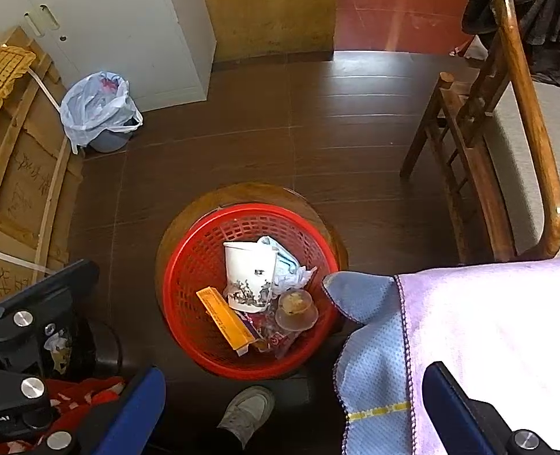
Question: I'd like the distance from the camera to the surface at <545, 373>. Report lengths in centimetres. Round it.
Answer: 17 centimetres

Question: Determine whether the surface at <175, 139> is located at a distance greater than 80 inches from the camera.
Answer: no

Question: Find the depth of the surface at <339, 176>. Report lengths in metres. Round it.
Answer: 1.12 metres

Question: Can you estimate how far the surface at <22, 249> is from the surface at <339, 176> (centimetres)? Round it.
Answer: 100 centimetres

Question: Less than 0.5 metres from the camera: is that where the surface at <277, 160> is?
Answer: no

